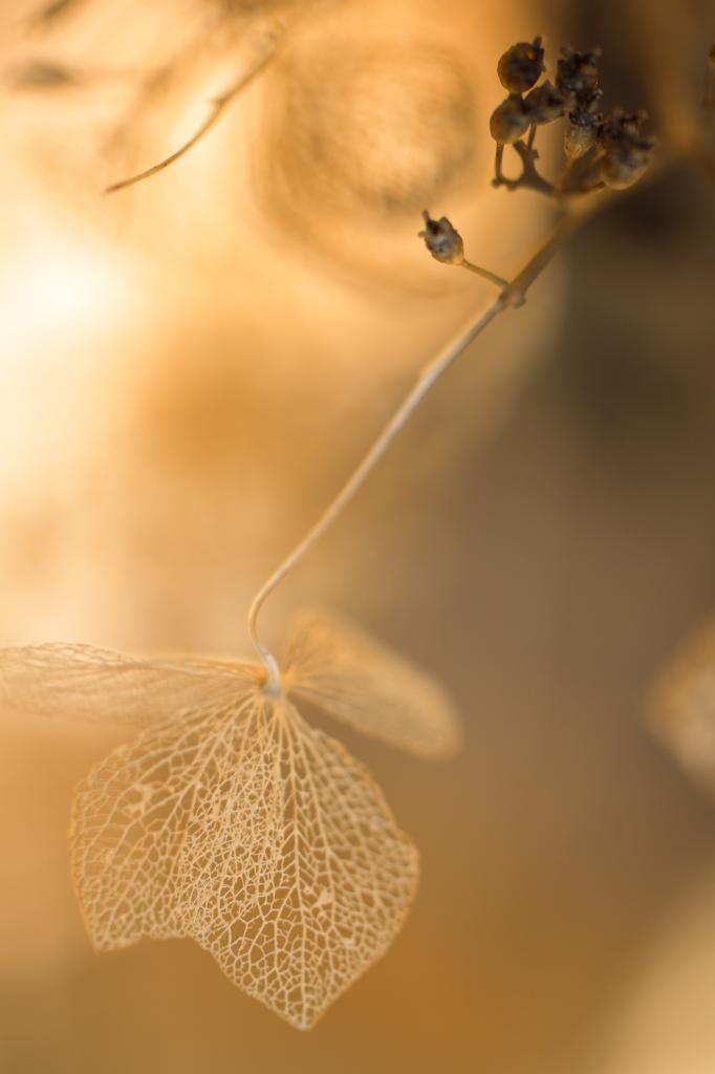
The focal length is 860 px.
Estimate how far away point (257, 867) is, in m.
0.04
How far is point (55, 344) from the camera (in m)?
0.05
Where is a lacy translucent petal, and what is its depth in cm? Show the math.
Position in the image: (247, 852)
Edge pixels: (83, 785), (402, 920)
Apparent size = √((402 − 83)² + (920 − 785)²) = 346 px
Physical size ≈ 1.6 cm
Depth = focal length × physical size / apparent size = 860 × 1.6 / 346 = 4.0 cm
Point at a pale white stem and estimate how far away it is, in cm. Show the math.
Position in the image: (396, 426)
Edge pixels: (252, 638), (573, 216)
Apparent size = √((573 − 252)² + (638 − 216)²) = 530 px
Physical size ≈ 2.4 cm
Depth = focal length × physical size / apparent size = 860 × 2.4 / 530 = 3.9 cm
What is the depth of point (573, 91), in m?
0.03
